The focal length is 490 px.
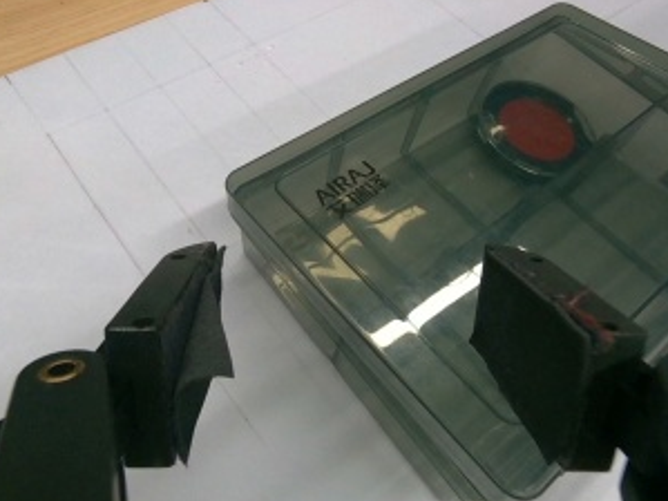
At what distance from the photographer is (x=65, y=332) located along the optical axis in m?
0.180

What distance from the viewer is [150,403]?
0.072 metres

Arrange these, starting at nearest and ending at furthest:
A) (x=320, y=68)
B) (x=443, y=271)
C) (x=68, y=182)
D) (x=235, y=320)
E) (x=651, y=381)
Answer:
1. (x=651, y=381)
2. (x=443, y=271)
3. (x=235, y=320)
4. (x=68, y=182)
5. (x=320, y=68)

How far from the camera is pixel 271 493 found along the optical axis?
0.535ft

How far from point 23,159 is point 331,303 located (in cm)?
16.9

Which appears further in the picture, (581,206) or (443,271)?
(581,206)

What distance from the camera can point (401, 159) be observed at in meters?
0.239

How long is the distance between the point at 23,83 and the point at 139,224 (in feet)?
0.360

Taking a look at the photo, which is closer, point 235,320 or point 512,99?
point 235,320

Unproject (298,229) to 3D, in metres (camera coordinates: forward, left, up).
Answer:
(0.161, 0.012, 0.007)

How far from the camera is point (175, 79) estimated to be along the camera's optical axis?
253 mm

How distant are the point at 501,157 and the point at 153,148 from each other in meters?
0.168

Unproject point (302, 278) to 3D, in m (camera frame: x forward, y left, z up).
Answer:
(0.154, 0.010, -0.009)

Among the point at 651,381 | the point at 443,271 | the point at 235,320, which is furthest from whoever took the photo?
the point at 235,320

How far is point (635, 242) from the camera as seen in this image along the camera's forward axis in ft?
0.774

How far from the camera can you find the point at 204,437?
0.169 metres

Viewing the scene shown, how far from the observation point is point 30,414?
0.057m

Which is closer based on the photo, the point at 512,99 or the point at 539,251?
the point at 539,251

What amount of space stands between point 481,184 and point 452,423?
0.133 meters

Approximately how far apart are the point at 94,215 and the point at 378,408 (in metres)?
0.144

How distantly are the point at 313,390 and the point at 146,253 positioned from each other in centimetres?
9.0

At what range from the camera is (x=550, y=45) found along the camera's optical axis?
0.822 ft

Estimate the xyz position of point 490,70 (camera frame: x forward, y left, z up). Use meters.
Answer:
(0.239, -0.075, 0.086)
